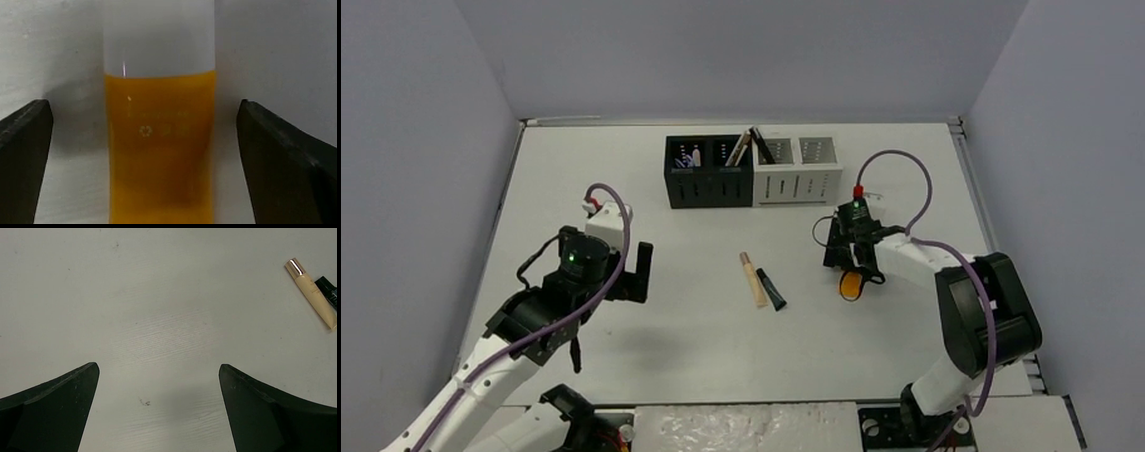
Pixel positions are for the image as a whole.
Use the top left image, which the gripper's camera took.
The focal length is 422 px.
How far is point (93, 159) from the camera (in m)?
0.156
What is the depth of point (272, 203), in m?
0.109
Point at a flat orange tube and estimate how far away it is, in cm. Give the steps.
Position in the image: (161, 181)
Edges: (108, 130), (212, 130)
Apparent size = 212 - 108 = 104 px
Real size ~ 3.4 cm
Depth = focal length * real size / apparent size = 422 * 3.4 / 104 = 13.8 cm
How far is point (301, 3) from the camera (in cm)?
13.9
